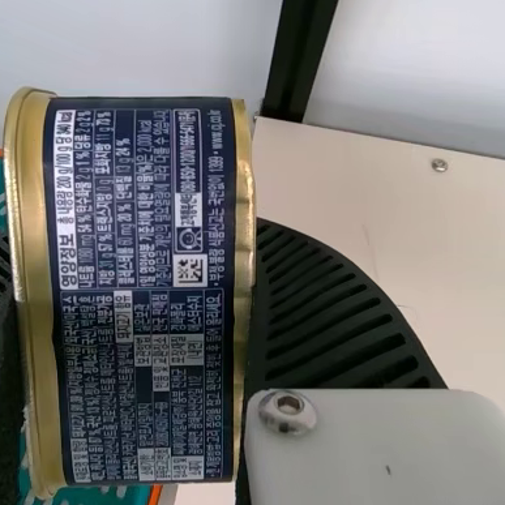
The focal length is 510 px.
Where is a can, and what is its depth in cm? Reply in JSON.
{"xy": [131, 191], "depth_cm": 9.7}
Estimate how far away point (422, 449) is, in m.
0.06
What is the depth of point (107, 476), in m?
0.11
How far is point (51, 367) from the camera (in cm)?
10.3
